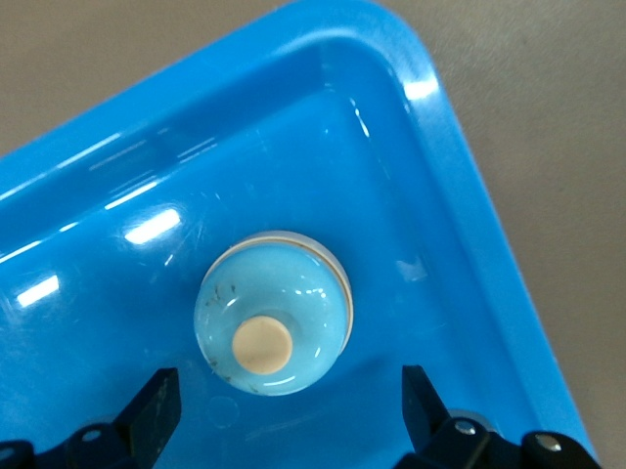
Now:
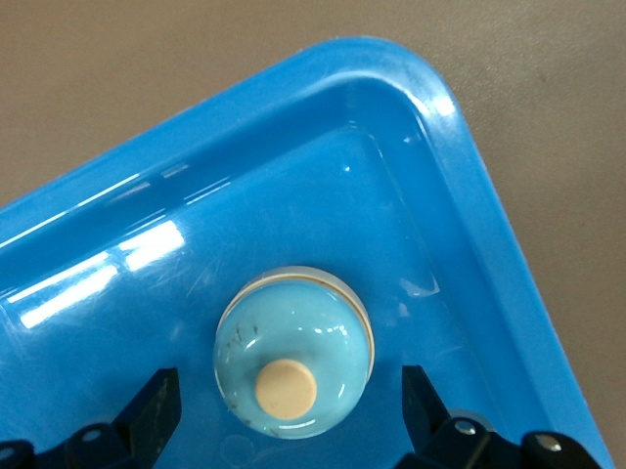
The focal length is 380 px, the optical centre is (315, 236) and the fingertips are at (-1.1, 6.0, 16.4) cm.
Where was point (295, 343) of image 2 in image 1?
[273, 302]
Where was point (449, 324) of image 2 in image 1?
[433, 300]
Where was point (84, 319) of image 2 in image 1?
[76, 296]
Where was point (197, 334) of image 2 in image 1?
[183, 305]
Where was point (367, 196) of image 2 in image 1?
[349, 164]
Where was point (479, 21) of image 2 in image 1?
out of view
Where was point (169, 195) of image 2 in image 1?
[159, 155]
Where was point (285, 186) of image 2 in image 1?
[267, 151]
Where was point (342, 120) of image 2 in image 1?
[321, 83]
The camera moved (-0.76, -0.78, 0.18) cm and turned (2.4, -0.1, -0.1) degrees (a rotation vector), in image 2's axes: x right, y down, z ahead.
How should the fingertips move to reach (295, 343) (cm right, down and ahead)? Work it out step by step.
Same point in image 1: (273, 302)
Lens distortion: small
Without the rotation = (273, 302) rotated by (-2.4, 0.1, 0.1) degrees = (273, 318)
Shift in y = 318 - 343 = -25 px
Pixels from centre = 318 - 236 = 82 px
Depth = (focal length × move down - pixels from centre × move ahead) / shift = (380 × (-0.78) - 82 × 0.18) / (-25) = (-296.4 - 14.76) / (-25) = -311.16 / (-25) = 12.4 cm
Right of the camera = (x - centre x) × depth / focal length = (295 - 315) × 12.4 / 380 = -0.7 cm
Down from the camera = (y - centre y) × depth / focal length = (343 - 236) × 12.4 / 380 = 3.5 cm
Offset = (right, down, depth) - fingertips = (-0.7, 3.5, 12.4) - (-1.1, 6.0, 16.4) = (0.4, -2.5, -4.0) cm
Between the fingers? no
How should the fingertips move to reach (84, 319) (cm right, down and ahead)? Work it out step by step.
Same point in image 1: (76, 296)
Lens distortion: small
Without the rotation = (76, 296) rotated by (-2.4, 0.1, 0.1) degrees = (75, 312)
Shift in x = 75 - 84 = -9 px, too small to triangulate
Depth ≈ 16.4 cm
Right of the camera ≈ -10.1 cm
Down from the camera ≈ 3.7 cm
Offset = (right, down, depth) - fingertips = (-10.1, 3.7, 16.4) - (-1.1, 6.0, 16.4) = (-9.0, -2.3, 0.0) cm
Between the fingers? no
